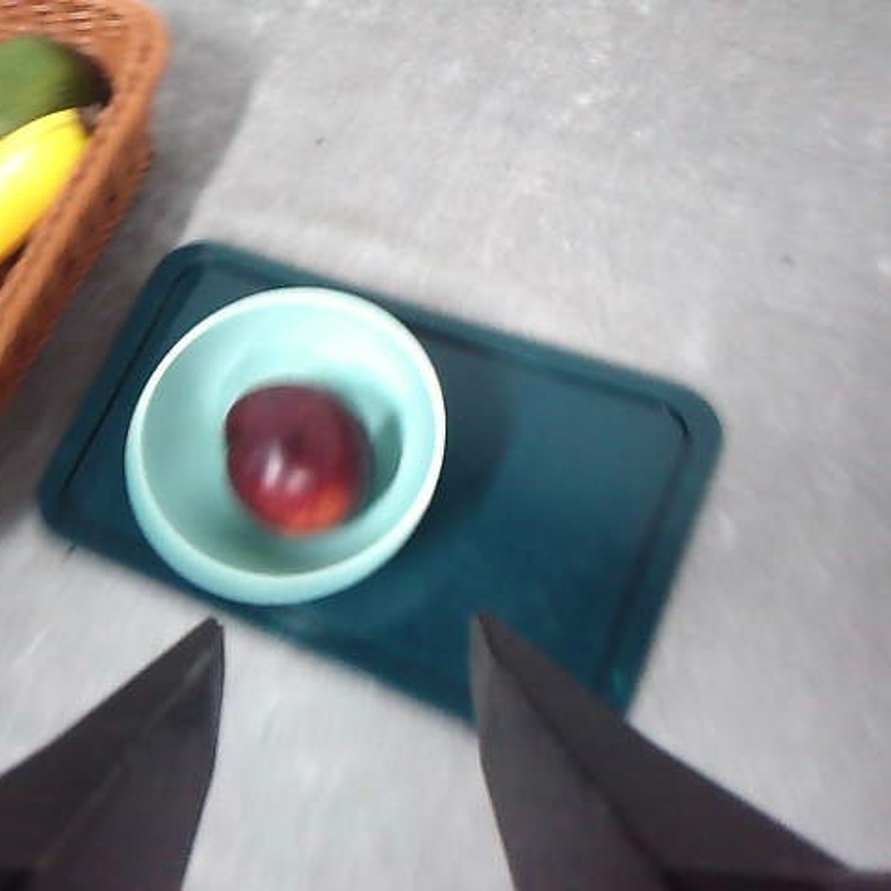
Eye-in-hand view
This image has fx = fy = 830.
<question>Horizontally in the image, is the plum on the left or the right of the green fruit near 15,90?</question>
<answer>Right.</answer>
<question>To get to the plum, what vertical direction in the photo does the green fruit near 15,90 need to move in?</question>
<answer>Down.</answer>
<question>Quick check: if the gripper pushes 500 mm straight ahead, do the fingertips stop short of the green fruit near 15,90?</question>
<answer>No.</answer>
